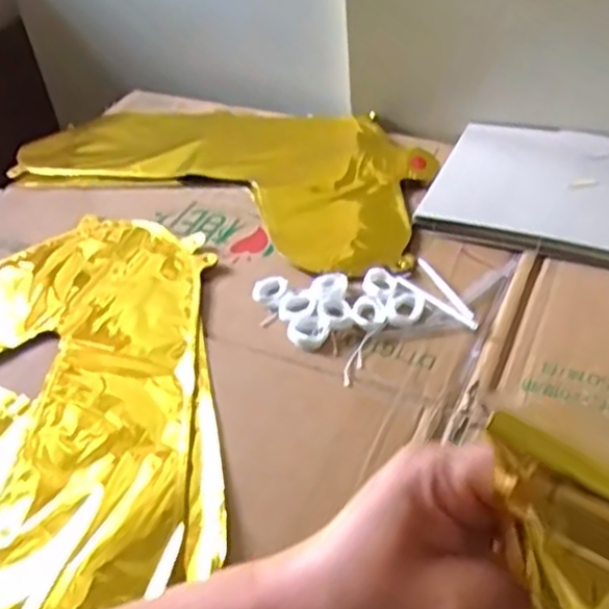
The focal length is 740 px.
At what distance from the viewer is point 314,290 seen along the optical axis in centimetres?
55.1

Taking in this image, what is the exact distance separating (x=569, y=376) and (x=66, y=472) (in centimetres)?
32.2

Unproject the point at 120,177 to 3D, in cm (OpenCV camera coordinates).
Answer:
(-17.5, -12.0, 71.8)

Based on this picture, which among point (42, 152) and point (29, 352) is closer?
point (29, 352)

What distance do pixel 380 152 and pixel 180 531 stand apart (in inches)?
16.23

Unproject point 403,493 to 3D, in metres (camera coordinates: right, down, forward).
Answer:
(0.032, 0.062, 0.238)

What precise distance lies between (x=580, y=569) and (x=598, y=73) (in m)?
0.608

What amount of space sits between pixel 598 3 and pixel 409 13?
169 mm

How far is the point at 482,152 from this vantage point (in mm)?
675

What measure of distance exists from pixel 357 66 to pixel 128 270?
321mm

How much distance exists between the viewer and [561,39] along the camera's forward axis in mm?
688

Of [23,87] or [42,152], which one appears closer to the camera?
[42,152]

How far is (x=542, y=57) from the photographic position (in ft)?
2.292

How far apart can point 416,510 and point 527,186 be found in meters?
0.462

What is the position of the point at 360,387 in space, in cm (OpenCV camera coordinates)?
(3.7, 5.5, 48.5)

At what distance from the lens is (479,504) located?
0.229 m

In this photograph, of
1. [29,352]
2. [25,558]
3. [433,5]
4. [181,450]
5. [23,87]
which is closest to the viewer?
[25,558]

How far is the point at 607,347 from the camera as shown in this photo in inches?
19.49

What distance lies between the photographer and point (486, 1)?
0.686 metres

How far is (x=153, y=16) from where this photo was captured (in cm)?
129.1

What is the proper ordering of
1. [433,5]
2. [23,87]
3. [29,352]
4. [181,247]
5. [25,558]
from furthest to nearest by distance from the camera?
[23,87], [433,5], [181,247], [29,352], [25,558]

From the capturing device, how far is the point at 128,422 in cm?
46.8

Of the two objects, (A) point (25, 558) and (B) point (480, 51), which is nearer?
(A) point (25, 558)
